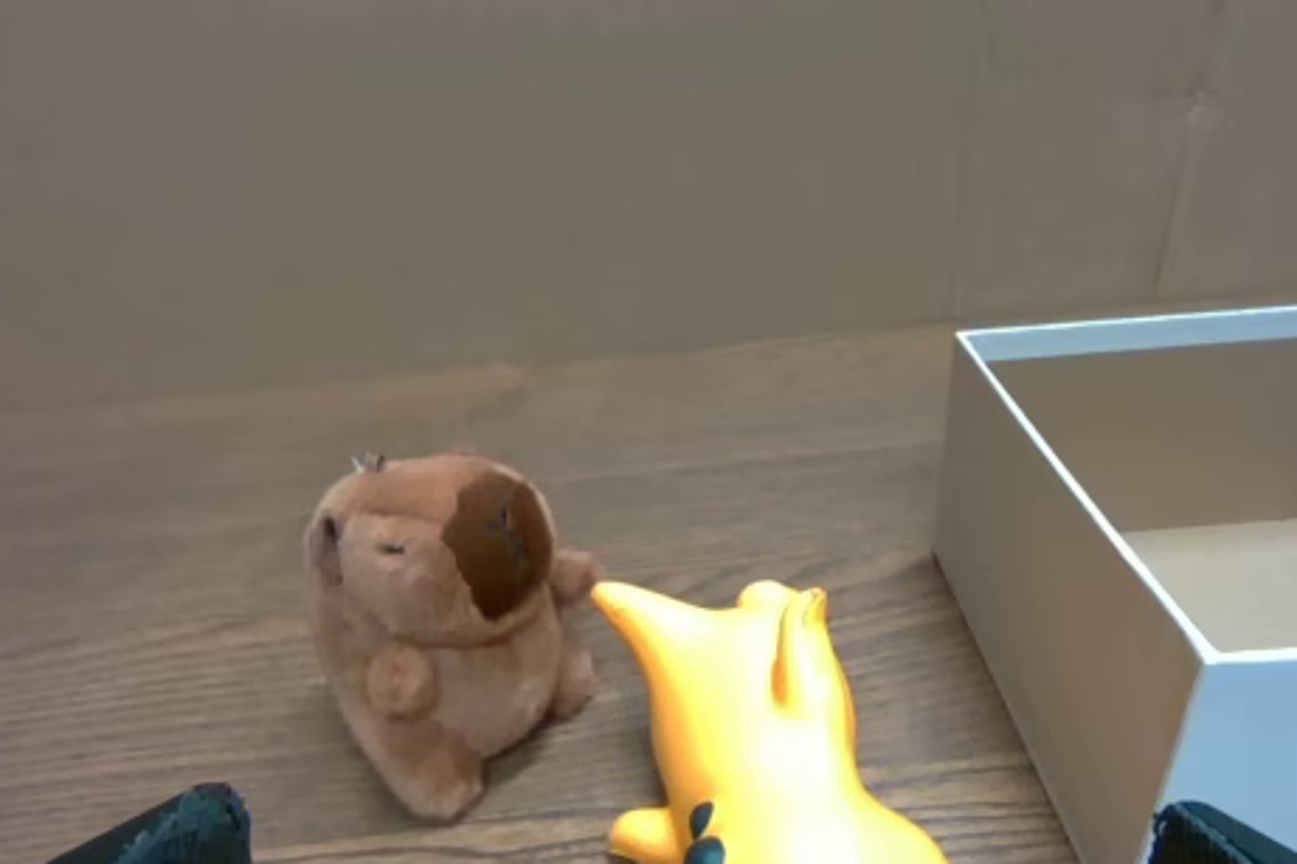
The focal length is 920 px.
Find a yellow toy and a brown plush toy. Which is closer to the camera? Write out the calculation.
Yellow toy: pixel (786, 828), depth ≈ 21.2 cm
Brown plush toy: pixel (451, 620), depth ≈ 26.2 cm
Comparison: 21.2 < 26.2
Answer: yellow toy
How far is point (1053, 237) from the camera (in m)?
0.599
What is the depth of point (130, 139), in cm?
50.4
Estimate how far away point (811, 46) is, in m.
0.517
